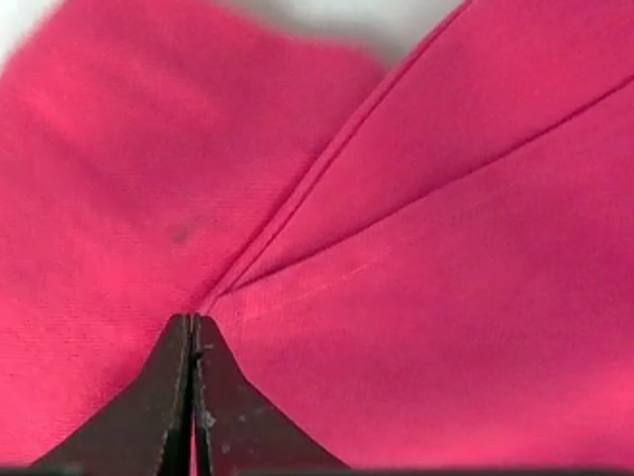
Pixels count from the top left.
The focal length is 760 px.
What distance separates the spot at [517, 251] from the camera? 22.8 cm
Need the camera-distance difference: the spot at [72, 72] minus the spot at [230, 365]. 12.6 cm
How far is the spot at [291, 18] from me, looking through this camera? 24.1 cm
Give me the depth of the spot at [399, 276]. 23.2 cm
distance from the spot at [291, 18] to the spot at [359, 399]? 12.2 cm
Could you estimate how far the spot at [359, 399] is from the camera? 24.1 cm
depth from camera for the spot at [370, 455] 24.2 cm
